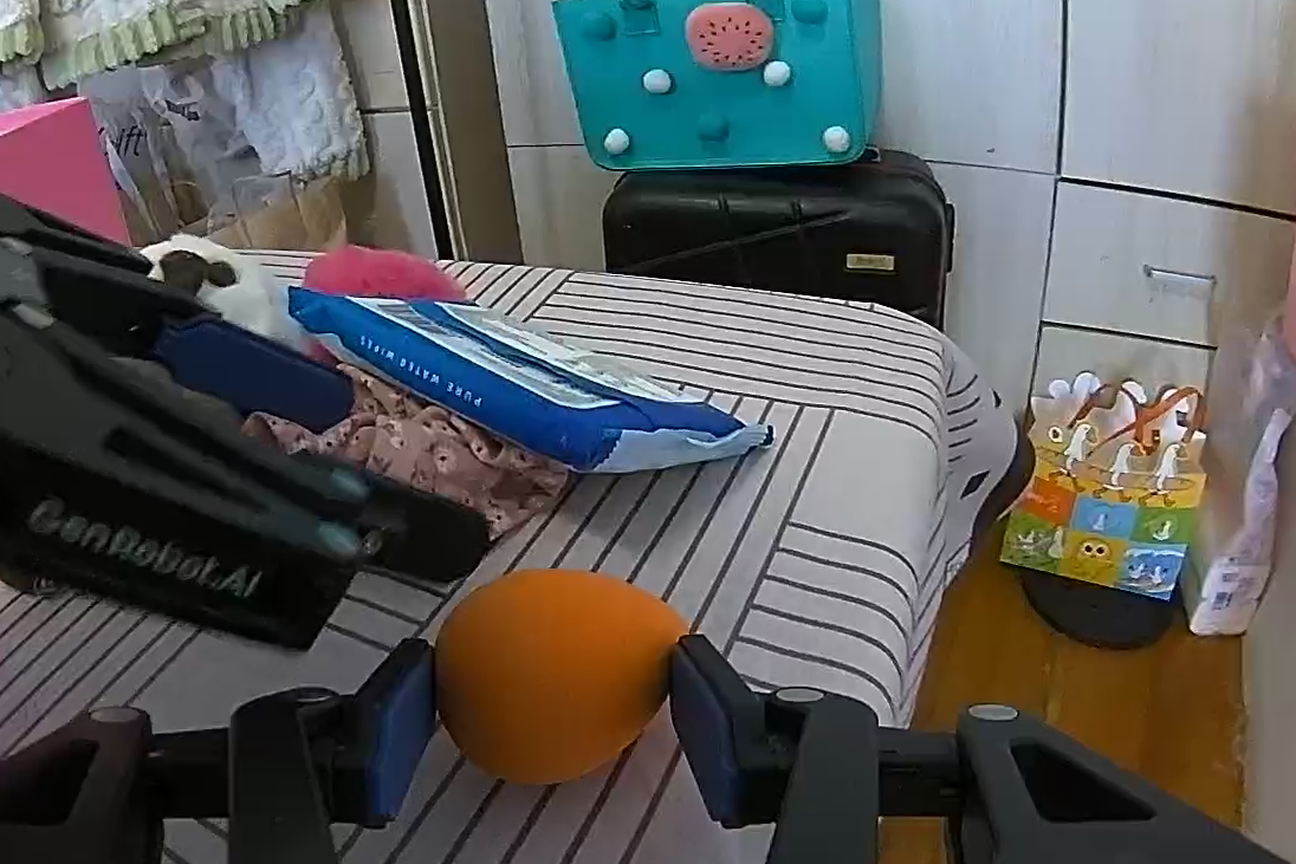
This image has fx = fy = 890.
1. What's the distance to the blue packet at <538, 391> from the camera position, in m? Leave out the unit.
0.218
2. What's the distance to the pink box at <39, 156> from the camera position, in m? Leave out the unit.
0.356
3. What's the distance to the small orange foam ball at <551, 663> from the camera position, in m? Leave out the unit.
0.137
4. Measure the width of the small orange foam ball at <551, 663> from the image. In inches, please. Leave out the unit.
1.5
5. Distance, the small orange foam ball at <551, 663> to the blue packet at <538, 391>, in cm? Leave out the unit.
9.5
